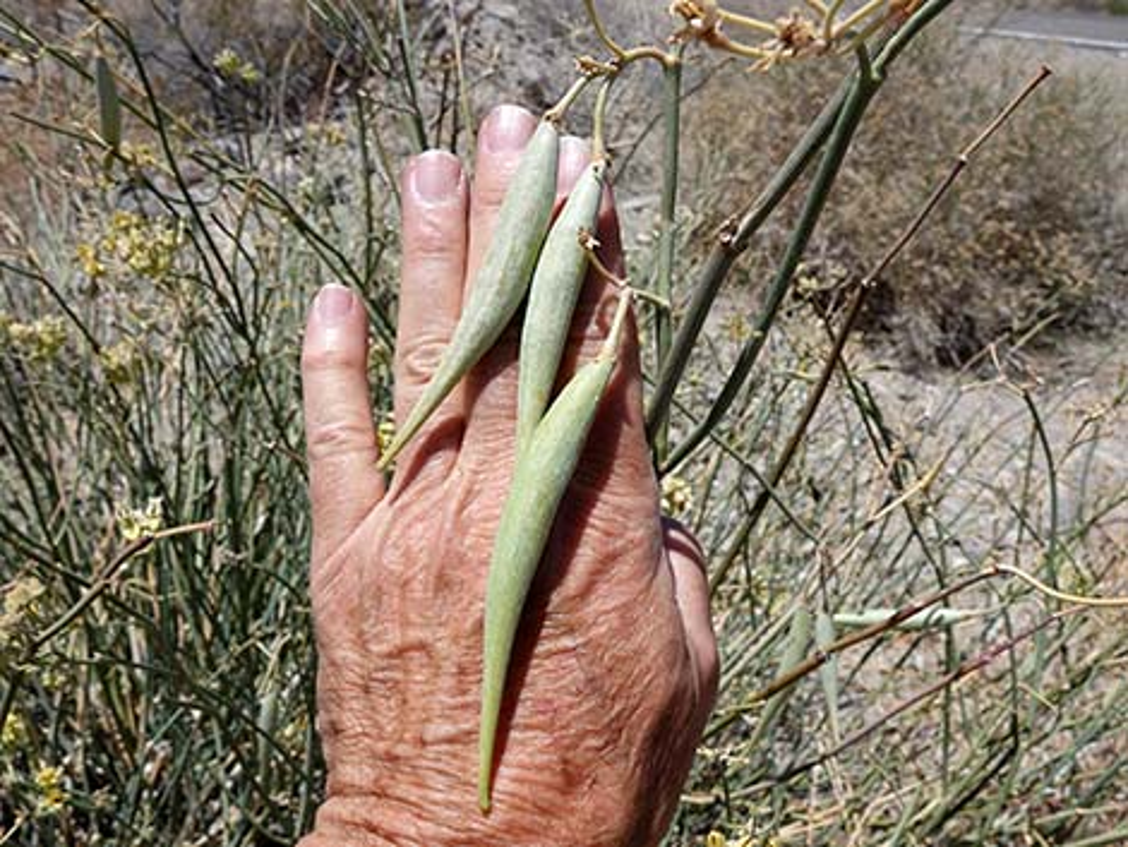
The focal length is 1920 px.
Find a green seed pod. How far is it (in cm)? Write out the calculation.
Location: (531, 531)
Opposite edges: (483, 809), (622, 301)
Apparent size = √((622 - 483)² + (809 - 301)²) = 527 px
Physical size ≈ 12.8 cm
Depth = focal length × physical size / apparent size = 1920 × 12.8 / 527 = 46.6 cm
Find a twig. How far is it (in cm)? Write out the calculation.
Location: (848, 329)
Opposite edges: (714, 589), (1040, 70)
Apparent size = √((1040 - 714)² + (589 - 70)²) = 613 px
Physical size ≈ 17.4 cm
Depth = focal length × physical size / apparent size = 1920 × 17.4 / 613 = 54.5 cm
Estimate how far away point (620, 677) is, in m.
0.497
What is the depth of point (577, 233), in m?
0.468
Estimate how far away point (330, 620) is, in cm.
54.1
